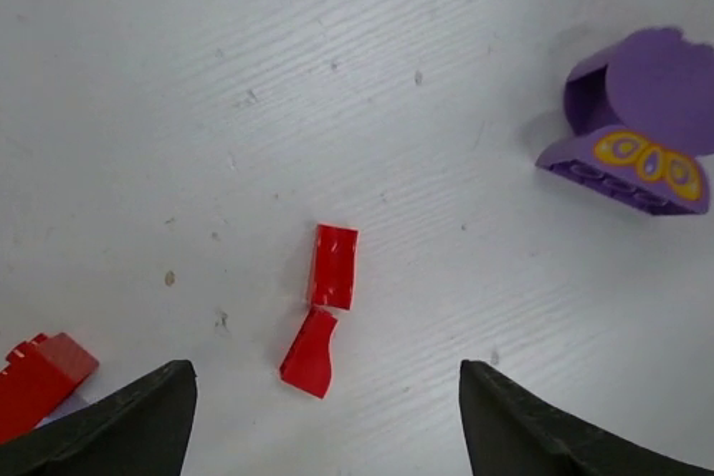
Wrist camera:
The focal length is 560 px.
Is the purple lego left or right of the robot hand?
Right
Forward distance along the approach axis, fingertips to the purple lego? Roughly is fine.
11 centimeters
